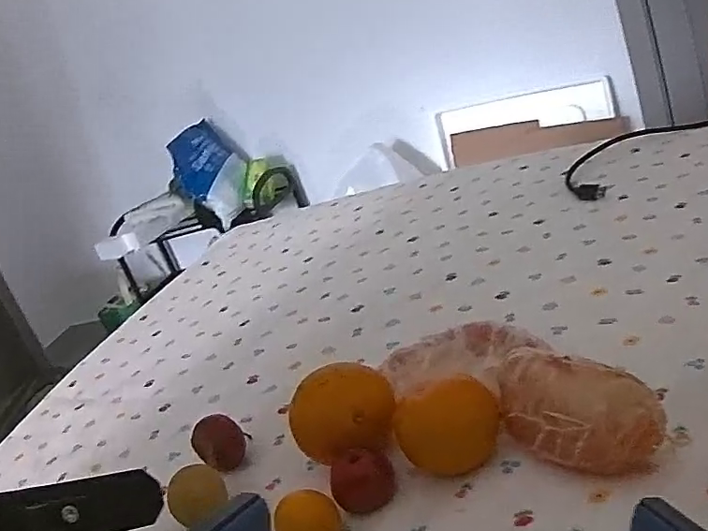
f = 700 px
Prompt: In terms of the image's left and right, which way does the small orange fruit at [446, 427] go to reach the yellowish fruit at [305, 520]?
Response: Left

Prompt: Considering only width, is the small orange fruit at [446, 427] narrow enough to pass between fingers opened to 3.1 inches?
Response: Yes

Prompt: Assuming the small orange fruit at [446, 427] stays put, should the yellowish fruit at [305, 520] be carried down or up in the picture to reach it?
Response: Up

